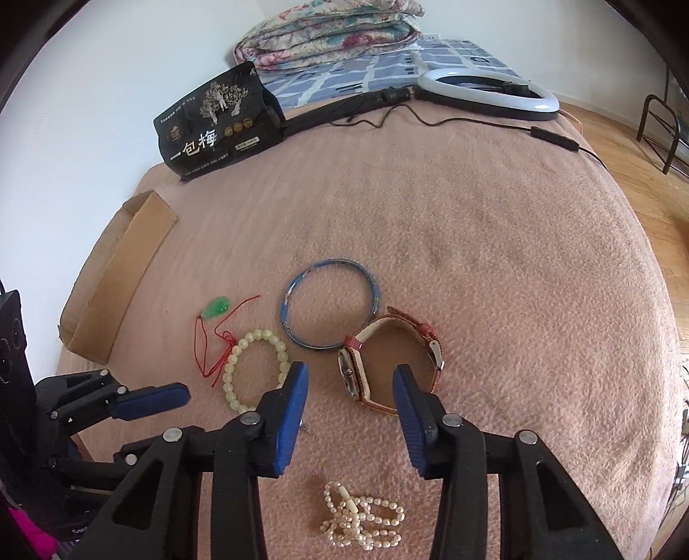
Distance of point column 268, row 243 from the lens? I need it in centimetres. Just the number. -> 23.6
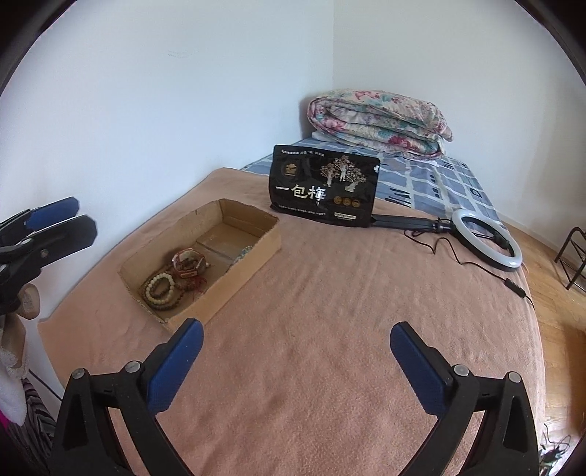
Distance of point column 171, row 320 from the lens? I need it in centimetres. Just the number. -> 22.9
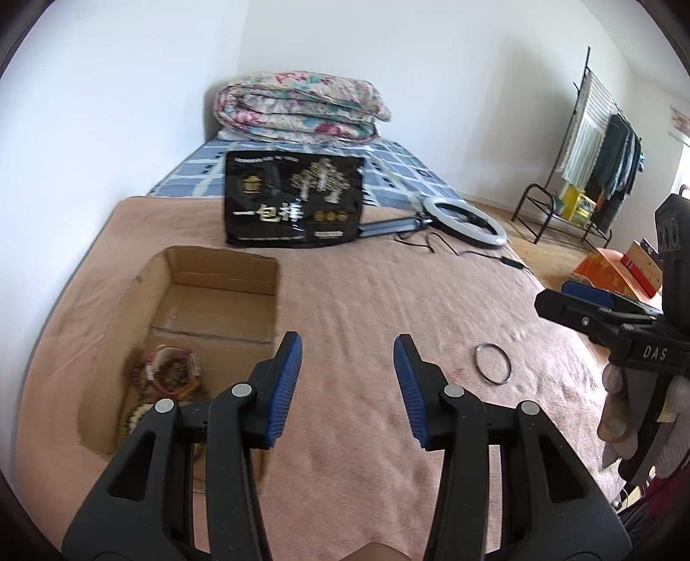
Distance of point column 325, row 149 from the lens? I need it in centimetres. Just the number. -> 100.9
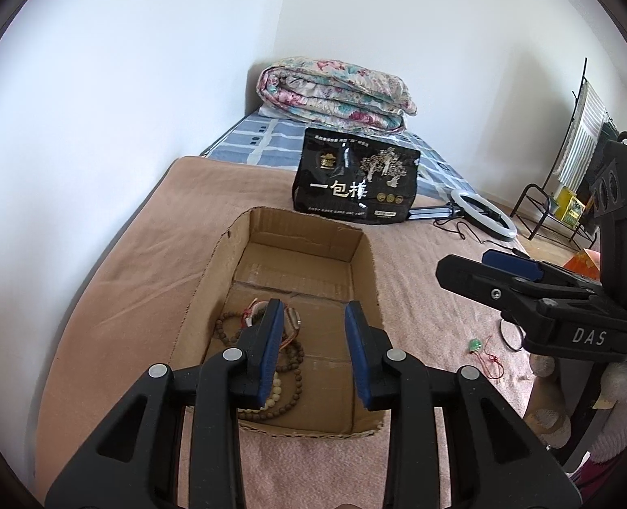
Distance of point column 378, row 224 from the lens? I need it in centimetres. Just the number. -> 47.9
